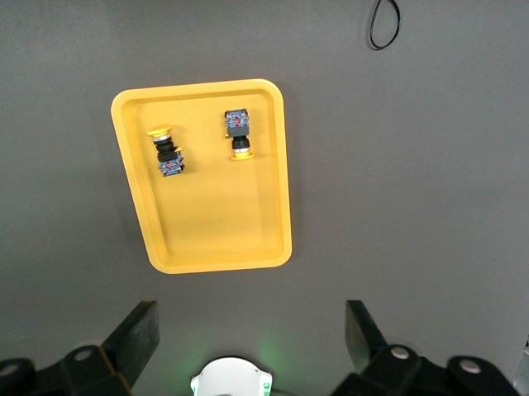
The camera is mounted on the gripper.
<question>41 cm wide hole, the yellow tray pass or not
Return a boolean.</question>
<answer>True</answer>
<question>Depth to the yellow tray, please. Measure in cm.</question>
<answer>61</answer>
